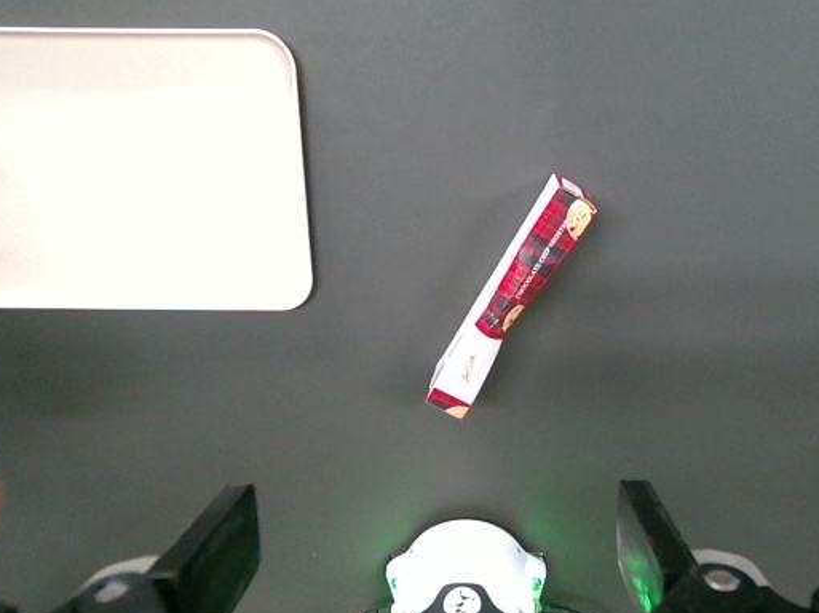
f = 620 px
The side of the gripper that the red cookie box at (514, 296) is on is the right.
Moving straight along its axis, the tool tip reaches the level of the red cookie box at (514, 296) after 38.8 cm.
